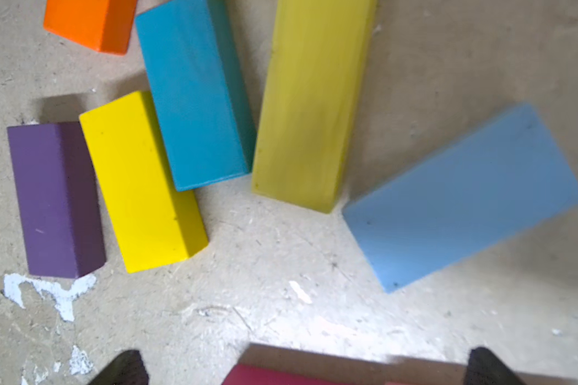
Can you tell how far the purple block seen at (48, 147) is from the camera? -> approx. 14.8cm
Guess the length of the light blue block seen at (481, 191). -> approx. 5.9cm
